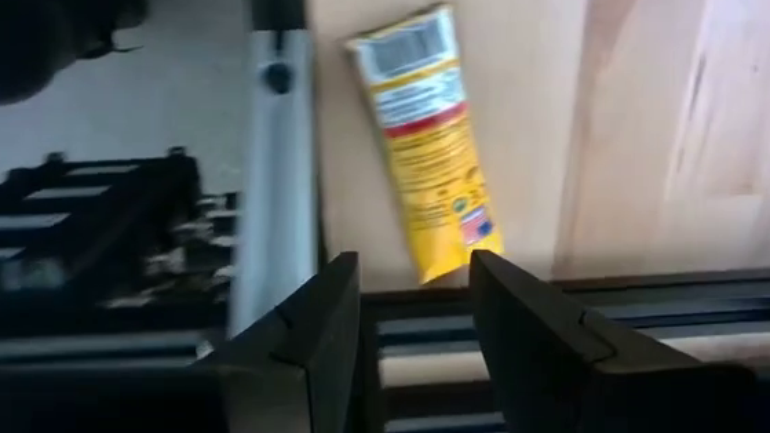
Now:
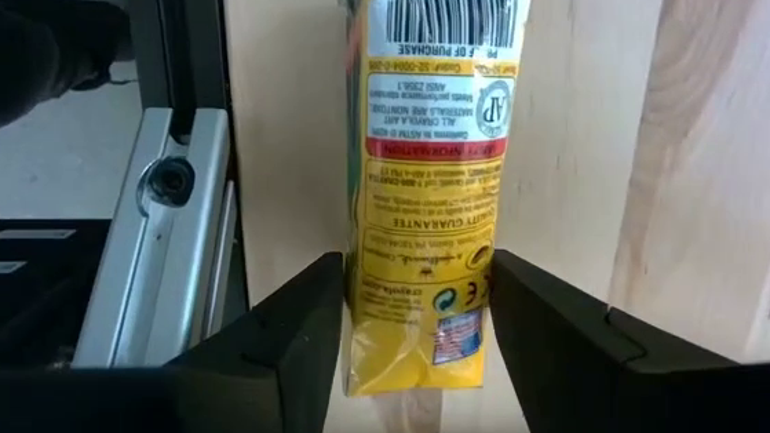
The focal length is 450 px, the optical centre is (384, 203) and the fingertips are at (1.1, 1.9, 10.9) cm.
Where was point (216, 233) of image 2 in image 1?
[312, 114]
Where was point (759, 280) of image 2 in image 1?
[671, 141]
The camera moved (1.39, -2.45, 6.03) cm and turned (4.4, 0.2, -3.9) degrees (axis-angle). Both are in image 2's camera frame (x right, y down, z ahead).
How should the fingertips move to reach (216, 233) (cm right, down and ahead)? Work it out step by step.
In image 1: (312, 114)
Lens distortion: small
Without the rotation = (312, 114) rotated by (-4.4, -0.2, 3.9) degrees = (316, 145)
Shift in x = 316 − 216 = 100 px
Pixels from centre = 316 − 384 = -68 px
Depth = (focal length × move right − pixels from centre × move ahead) ÷ shift = (450 × 1.39 − (-68) × 6.03) ÷ 100 = (625.5 − (-410.04)) ÷ 100 = 1035.54 ÷ 100 = 10.4 cm
Right of the camera = (x − centre x) × depth ÷ focal length = (216 − 384) × 10.4 ÷ 450 = -3.9 cm
Down from the camera = (y − centre y) × depth ÷ focal length = (233 − 203) × 10.4 ÷ 450 = 0.7 cm
Offset = (right, down, depth) − fingertips = (-3.9, 0.7, 10.4) − (1.1, 1.9, 10.9) = (-5.0, -1.2, -0.5) cm
Between the fingers? maybe
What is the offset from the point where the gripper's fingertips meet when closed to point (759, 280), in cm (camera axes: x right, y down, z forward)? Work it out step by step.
In image 1: (671, 141)
Lens distortion: small
Without the rotation = (671, 141) rotated by (-4.4, -0.2, 3.9) degrees = (669, 195)
Shift in x = 669 − 759 = -90 px
Pixels from centre = 669 − 384 = 285 px
Depth = (focal length × move right − pixels from centre × move ahead) ÷ shift = (450 × 1.39 − 285 × 6.03) ÷ (-90) = (625.5 − 1718.55) ÷ (-90) = -1093.05 ÷ (-90) = 12.1 cm
Right of the camera = (x − centre x) × depth ÷ focal length = (759 − 384) × 12.1 ÷ 450 = 10.1 cm
Down from the camera = (y − centre y) × depth ÷ focal length = (280 − 203) × 12.1 ÷ 450 = 2.1 cm
Offset = (right, down, depth) − fingertips = (10.1, 2.1, 12.1) − (1.1, 1.9, 10.9) = (9.0, 0.2, 1.2) cm
Between the fingers? no
